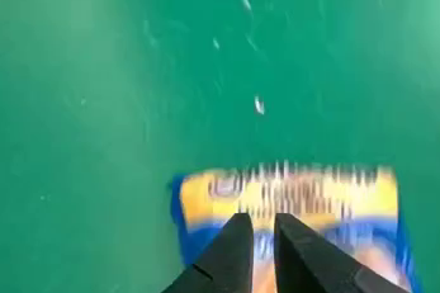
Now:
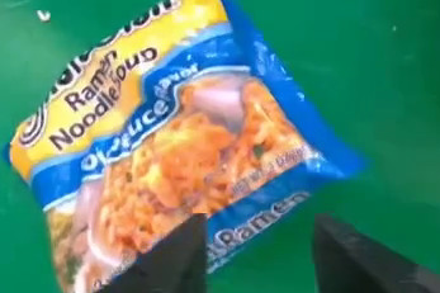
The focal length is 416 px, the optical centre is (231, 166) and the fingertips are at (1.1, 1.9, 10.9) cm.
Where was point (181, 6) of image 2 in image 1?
[376, 188]
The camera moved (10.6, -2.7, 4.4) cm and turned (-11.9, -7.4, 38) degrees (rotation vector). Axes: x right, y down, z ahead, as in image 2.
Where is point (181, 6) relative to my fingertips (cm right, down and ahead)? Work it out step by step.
Same point in image 1: (376, 188)
Lens distortion: small
Without the rotation = (376, 188) rotated by (11.9, 7.4, -38) degrees = (394, -16)
Parallax in x = 394 − 181 = 213 px
Pixels from centre = 394 − 231 = 163 px
Depth = (focal length × move right − pixels from centre × move ahead) ÷ parallax = (416 × 10.6 − 163 × 4.4) ÷ 213 = (4409.6 − 717.2) ÷ 213 = 3692.4 ÷ 213 = 17.3 cm
Right of the camera = (x − centre x) × depth ÷ focal length = (181 − 231) × 17.3 ÷ 416 = -2.1 cm
Down from the camera = (y − centre y) × depth ÷ focal length = (6 − 166) × 17.3 ÷ 416 = -6.7 cm
From the fingertips = (right, down, depth) − fingertips = (-2.1, -6.7, 17.3) − (1.1, 1.9, 10.9) = (-3.2, -8.6, 6.4) cm
Would closing now pinch that exact spot? no
